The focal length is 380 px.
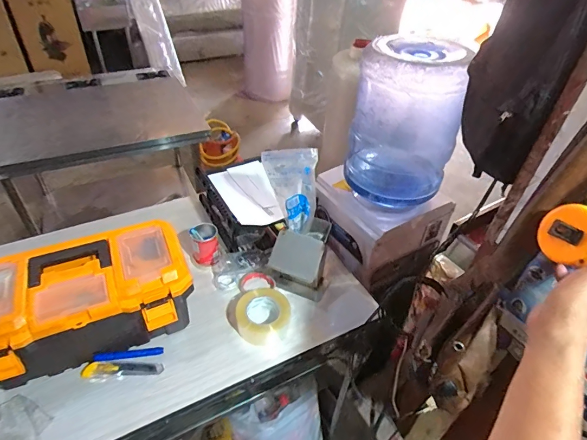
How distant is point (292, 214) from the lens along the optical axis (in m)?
0.883

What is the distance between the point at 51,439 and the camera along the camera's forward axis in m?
0.663

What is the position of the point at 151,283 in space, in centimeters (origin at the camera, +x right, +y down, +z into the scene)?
(-27.4, 12.2, 71.3)

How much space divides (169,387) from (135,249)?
293mm

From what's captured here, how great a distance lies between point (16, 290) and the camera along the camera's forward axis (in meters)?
0.677

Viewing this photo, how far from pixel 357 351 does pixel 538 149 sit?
2.336 feet

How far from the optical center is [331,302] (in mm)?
951

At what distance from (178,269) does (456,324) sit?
50.4 cm

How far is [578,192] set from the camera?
42.8 centimetres

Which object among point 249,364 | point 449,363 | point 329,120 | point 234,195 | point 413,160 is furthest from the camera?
point 329,120

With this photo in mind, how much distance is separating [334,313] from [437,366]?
347mm

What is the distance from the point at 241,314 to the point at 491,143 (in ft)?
1.939

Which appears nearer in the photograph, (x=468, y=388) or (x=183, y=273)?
(x=468, y=388)

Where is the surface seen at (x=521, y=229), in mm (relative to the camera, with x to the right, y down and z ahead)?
(282, 12, 477)

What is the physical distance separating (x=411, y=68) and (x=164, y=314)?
0.691m

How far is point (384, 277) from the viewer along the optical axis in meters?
1.141

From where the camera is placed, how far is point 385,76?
0.793 metres

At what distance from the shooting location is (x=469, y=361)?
598 mm

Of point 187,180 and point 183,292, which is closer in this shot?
point 183,292

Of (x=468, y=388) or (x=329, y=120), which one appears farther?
(x=329, y=120)

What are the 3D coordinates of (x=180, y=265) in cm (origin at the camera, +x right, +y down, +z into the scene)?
(-22.7, 9.0, 74.1)

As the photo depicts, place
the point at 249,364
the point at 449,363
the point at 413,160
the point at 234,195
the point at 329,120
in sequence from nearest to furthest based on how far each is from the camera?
the point at 449,363
the point at 249,364
the point at 413,160
the point at 234,195
the point at 329,120

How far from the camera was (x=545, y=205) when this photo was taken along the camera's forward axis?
447 millimetres
